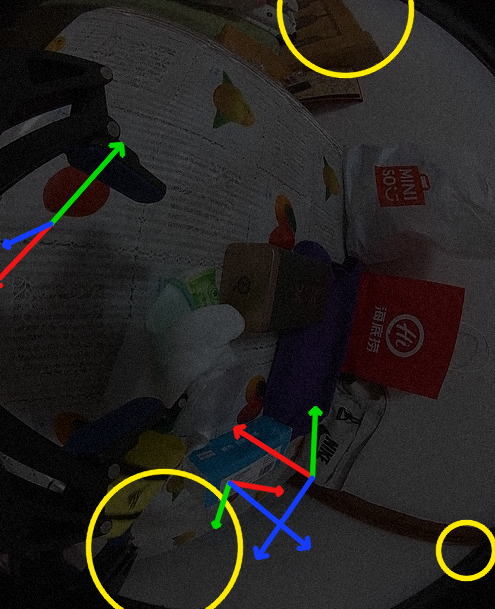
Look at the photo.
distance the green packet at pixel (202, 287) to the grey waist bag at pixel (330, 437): 49 cm
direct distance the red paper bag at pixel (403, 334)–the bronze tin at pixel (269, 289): 36 cm
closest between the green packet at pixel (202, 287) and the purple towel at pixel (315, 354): the green packet
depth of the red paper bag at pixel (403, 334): 36 cm
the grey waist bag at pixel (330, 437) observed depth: 45 cm
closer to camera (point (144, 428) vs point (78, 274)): point (144, 428)
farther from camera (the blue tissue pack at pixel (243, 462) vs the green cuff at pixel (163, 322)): the blue tissue pack
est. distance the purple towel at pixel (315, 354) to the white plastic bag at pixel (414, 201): 33 cm
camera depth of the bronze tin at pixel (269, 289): 20 cm
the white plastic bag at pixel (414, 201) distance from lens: 27 cm
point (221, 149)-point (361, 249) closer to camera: point (221, 149)
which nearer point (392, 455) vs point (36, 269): point (36, 269)
